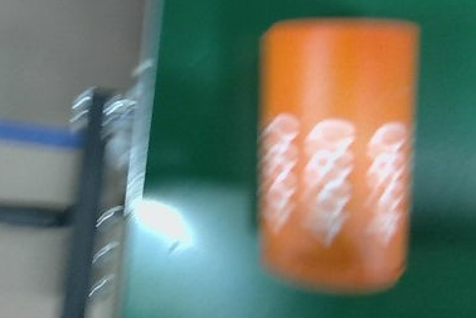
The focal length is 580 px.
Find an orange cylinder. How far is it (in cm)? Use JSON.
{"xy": [339, 77], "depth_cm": 18.3}
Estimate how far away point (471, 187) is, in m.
0.213
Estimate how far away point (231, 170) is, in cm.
21.3
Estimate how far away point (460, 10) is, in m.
0.206
